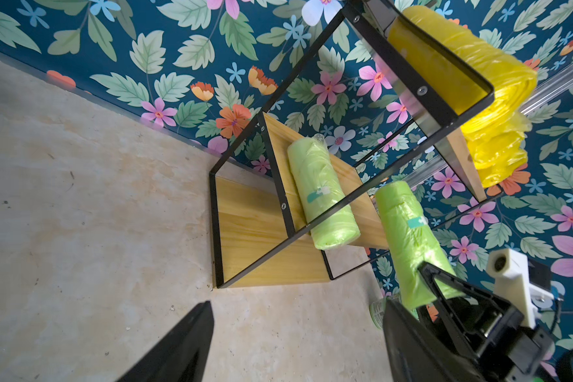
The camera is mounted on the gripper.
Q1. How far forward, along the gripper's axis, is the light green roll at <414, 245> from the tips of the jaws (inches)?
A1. 4.9 inches

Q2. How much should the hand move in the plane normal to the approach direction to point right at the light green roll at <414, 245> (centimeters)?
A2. Right 12.2 centimeters / down 7.0 centimeters

